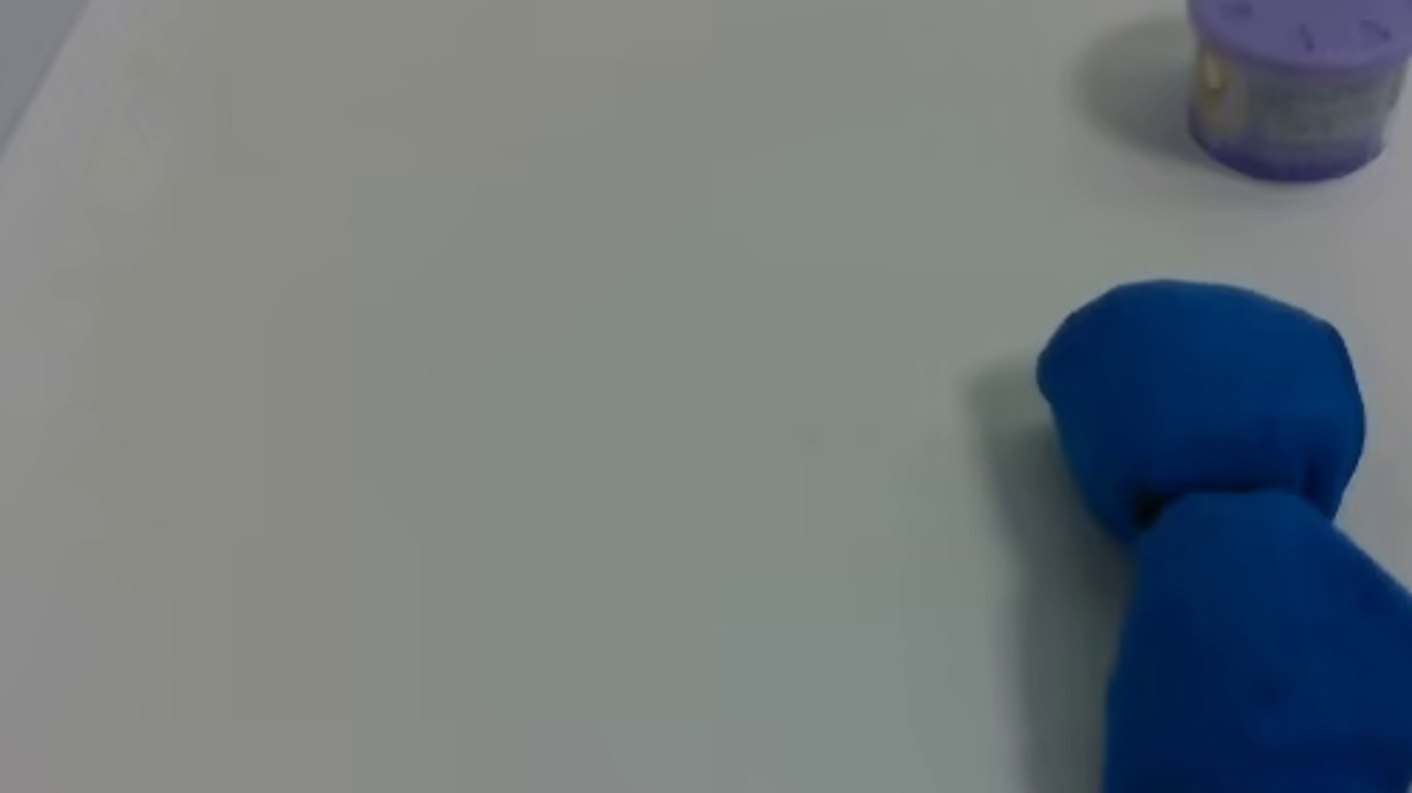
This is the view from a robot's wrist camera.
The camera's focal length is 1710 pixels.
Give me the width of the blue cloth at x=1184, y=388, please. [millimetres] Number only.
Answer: 74
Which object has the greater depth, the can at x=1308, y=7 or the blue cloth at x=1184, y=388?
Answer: can
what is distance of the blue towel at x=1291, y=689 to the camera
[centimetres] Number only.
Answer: 36.4
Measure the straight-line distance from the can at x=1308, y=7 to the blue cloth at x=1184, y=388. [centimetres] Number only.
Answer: 18.4
